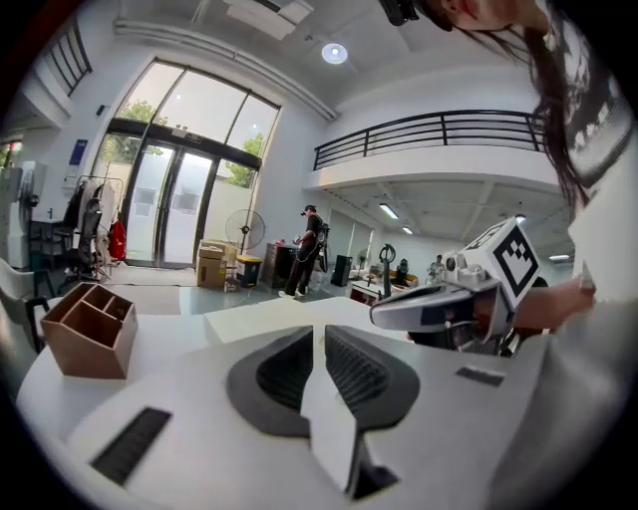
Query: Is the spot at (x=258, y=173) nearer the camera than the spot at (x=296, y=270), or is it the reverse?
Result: spot at (x=296, y=270)
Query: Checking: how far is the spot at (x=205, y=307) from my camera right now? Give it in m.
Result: 1.58
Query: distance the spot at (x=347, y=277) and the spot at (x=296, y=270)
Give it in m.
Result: 2.87
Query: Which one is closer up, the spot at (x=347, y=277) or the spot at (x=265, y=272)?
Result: spot at (x=265, y=272)
